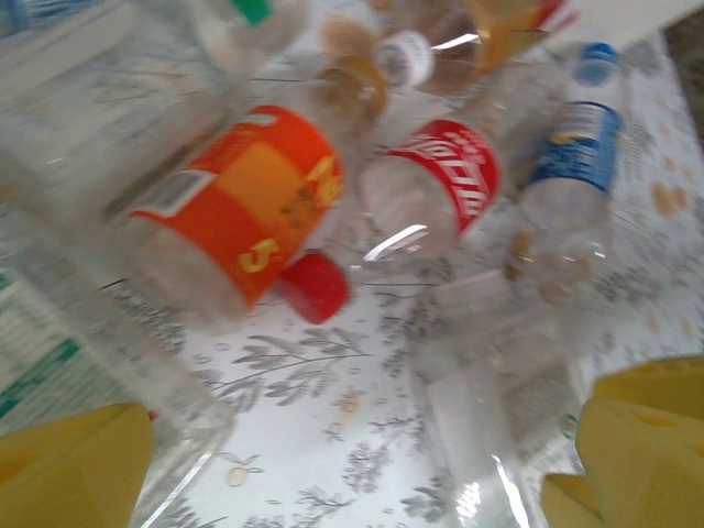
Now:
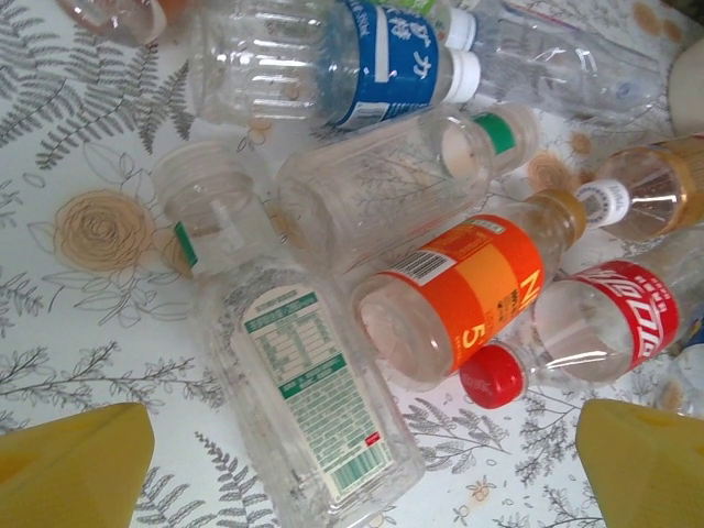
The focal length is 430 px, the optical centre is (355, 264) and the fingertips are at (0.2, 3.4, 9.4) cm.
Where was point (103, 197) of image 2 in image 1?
out of view
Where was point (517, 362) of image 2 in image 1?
[334, 264]
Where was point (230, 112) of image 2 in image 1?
out of view
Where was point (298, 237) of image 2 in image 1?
[26, 198]
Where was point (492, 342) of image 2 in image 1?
[305, 252]
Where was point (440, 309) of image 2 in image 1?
[201, 239]
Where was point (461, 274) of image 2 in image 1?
[223, 188]
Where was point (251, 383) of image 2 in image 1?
out of view
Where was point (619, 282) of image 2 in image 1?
[429, 144]
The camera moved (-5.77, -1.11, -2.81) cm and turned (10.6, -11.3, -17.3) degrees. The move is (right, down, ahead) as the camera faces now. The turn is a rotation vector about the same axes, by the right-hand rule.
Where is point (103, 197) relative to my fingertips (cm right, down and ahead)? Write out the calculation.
In image 1: out of view, so can't triangulate
Depth: about 19.9 cm
Right of the camera = (x - centre x) * depth / focal length = (103 - 355) * 19.9 / 430 = -11.7 cm
Down from the camera = (y - centre y) * depth / focal length = (197 - 264) * 19.9 / 430 = -3.1 cm
Offset = (right, down, depth) - fingertips = (-11.7, -3.1, 19.9) - (0.2, 3.4, 9.4) = (-11.9, -6.5, 10.5) cm
Would the fingertips close on that exact spot? no
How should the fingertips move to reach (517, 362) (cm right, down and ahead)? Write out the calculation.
In image 1: (334, 264)
Lens distortion: small
Corrected for the turn = (334, 264) rotated by (-10.6, 11.3, 17.3) degrees = (407, 350)
Disparity in x = 407 - 517 = -110 px
Pixels from centre = 407 - 355 = 52 px
Depth = (focal length * move right - pixels from centre * move ahead) / disparity = (430 * (-5.77) - 52 * (-2.81)) / (-110) = (-2481.1 - (-146.12)) / (-110) = -2334.98 / (-110) = 21.2 cm
Right of the camera = (x - centre x) * depth / focal length = (517 - 355) * 21.2 / 430 = 8.0 cm
Down from the camera = (y - centre y) * depth / focal length = (362 - 264) * 21.2 / 430 = 4.8 cm
Offset = (right, down, depth) - fingertips = (8.0, 4.8, 21.2) - (0.2, 3.4, 9.4) = (7.8, 1.4, 11.8) cm
Would the fingertips close on that exact spot? no
